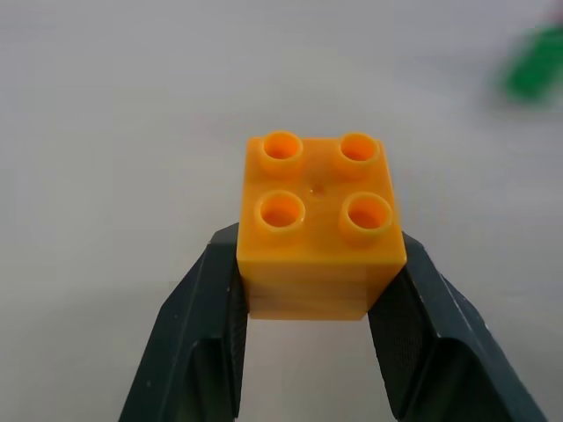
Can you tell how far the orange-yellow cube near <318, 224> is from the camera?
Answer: 2.8 inches
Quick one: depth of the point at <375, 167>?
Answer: 3.1 inches
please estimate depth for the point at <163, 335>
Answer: 2.3 inches
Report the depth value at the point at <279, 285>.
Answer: 2.9 inches
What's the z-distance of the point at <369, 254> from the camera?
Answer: 2.7 inches
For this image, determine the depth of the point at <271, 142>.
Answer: 3.2 inches
